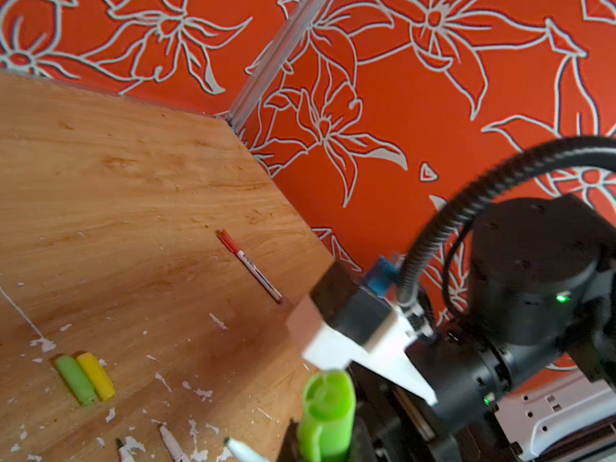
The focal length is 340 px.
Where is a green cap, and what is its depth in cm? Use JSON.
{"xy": [329, 390], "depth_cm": 7.4}
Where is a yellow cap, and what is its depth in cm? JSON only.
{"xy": [91, 366], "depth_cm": 29.2}
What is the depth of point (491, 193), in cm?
12.8
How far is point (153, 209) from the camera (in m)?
0.474
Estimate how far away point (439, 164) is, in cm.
72.2
